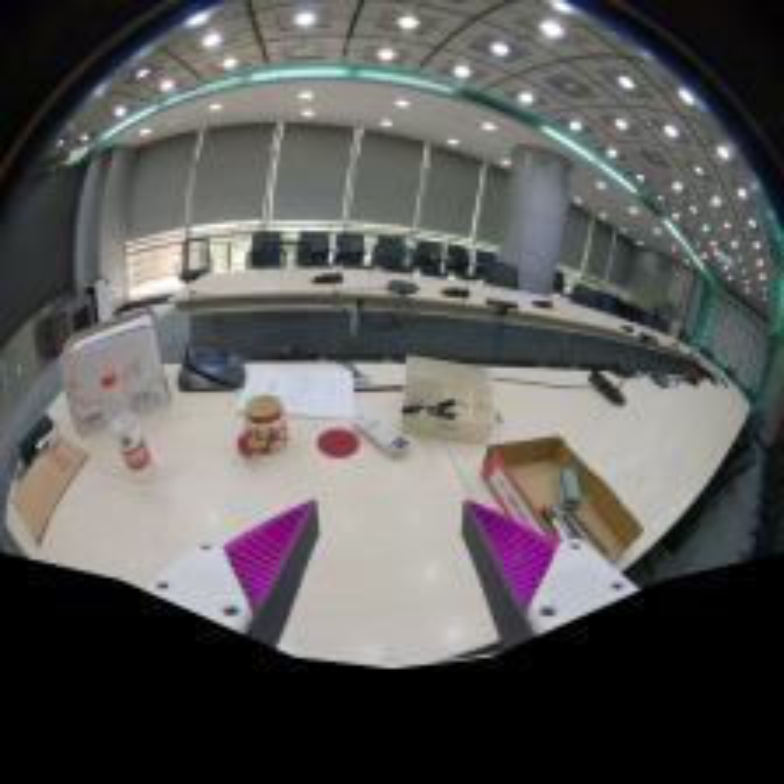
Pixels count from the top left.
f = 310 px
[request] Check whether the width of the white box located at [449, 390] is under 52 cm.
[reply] Yes.
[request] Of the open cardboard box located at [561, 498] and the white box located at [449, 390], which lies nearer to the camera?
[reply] open cardboard box
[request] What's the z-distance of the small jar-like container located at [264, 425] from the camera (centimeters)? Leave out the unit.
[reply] 53.9
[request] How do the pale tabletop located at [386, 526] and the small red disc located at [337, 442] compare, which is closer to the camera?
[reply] pale tabletop
